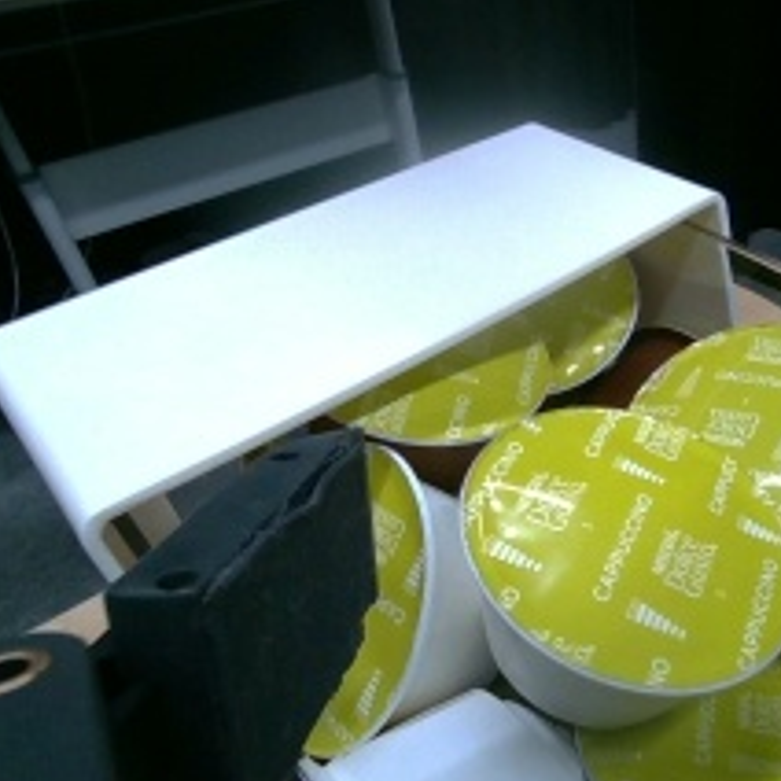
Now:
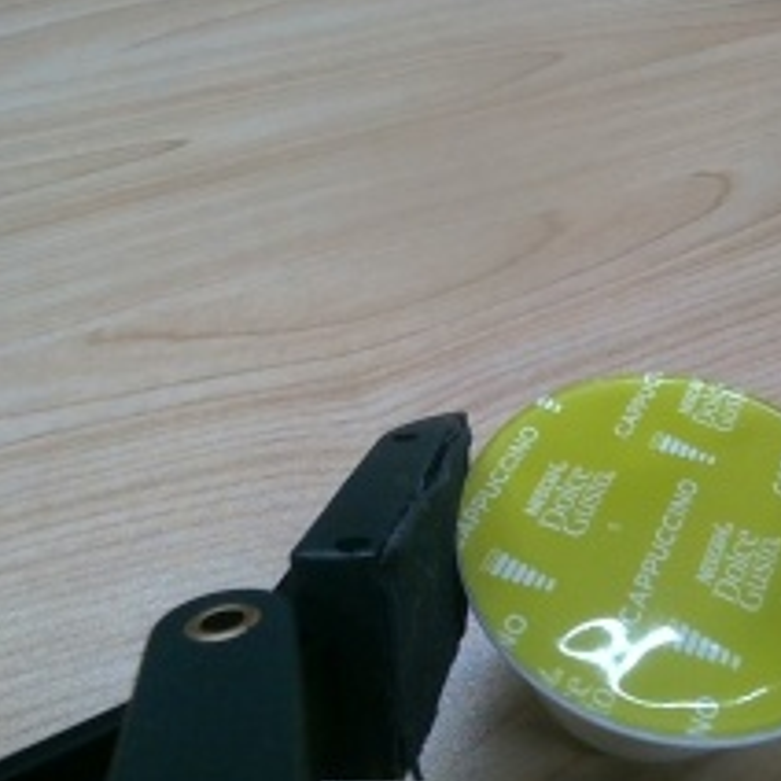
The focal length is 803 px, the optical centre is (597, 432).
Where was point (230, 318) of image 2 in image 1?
out of view
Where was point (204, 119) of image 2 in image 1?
out of view
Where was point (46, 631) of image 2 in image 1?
out of view
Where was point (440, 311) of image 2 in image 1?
out of view
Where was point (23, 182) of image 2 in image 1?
out of view
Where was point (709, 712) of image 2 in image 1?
moved
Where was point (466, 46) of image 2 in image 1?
out of view
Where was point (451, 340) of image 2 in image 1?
out of view
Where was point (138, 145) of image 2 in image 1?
out of view
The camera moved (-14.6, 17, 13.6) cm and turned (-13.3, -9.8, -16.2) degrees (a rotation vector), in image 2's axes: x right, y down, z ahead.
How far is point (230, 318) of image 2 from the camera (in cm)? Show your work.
Match in image 1: out of view, so can't triangulate
Depth by eye ≈ 16.1 cm
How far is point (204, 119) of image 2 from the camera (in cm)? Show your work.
Match in image 1: out of view, so can't triangulate
Depth by eye ≈ 19.7 cm
